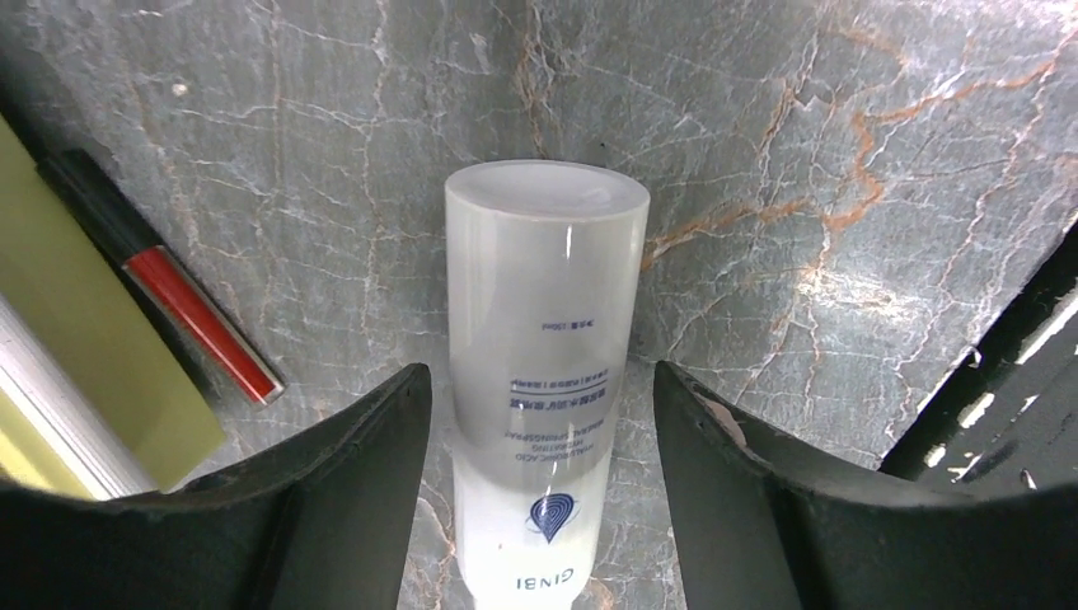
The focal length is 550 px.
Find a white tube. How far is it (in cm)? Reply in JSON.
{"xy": [544, 216], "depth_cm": 10.6}
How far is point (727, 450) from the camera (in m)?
0.089
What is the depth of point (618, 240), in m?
0.112
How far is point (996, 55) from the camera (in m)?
0.105
